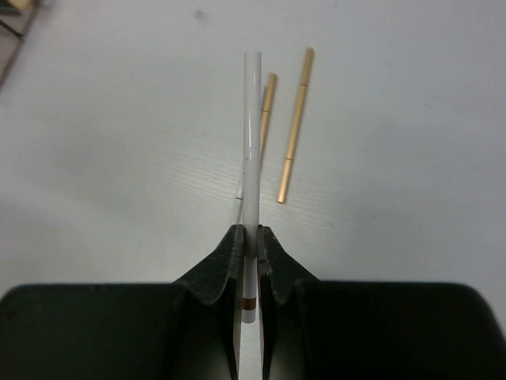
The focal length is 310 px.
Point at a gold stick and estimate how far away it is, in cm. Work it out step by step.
Location: (310, 51)
Edges: (280, 203), (310, 48)
Apparent size = √((310 - 280)² + (203 - 48)²) = 158 px
True size ≈ 15.2 cm
Depth = focal length × true size / apparent size = 310 × 15.2 / 158 = 29.8 cm
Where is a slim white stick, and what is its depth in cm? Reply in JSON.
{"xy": [250, 198], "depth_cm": 14.1}
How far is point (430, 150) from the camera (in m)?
0.264
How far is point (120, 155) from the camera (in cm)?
31.4
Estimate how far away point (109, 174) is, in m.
0.312
